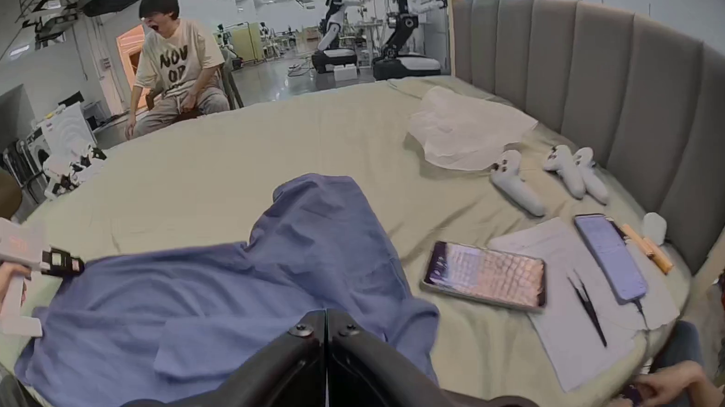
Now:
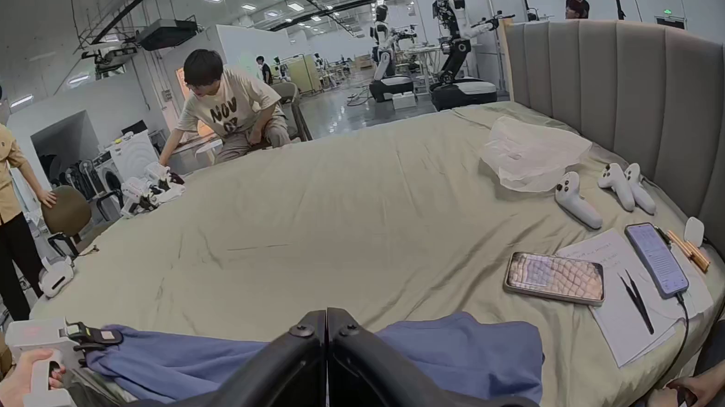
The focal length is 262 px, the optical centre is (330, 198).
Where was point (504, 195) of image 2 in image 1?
[430, 172]
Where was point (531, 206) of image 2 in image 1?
[462, 186]
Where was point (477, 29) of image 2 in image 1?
[427, 6]
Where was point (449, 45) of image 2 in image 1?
[396, 19]
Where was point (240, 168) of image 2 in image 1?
[161, 139]
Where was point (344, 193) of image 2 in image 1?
[253, 166]
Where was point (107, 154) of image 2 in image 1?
[38, 130]
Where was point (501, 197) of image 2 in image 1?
[426, 174]
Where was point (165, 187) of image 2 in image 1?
[87, 164]
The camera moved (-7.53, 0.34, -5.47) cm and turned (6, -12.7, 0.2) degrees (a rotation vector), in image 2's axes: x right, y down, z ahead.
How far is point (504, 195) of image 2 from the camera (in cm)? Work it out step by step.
In image 1: (430, 172)
Lens distortion: too large to triangulate
Depth by eye ≈ 45.7 cm
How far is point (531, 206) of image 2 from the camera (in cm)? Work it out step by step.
In image 1: (462, 186)
Lens distortion: too large to triangulate
Depth by eye ≈ 40.3 cm
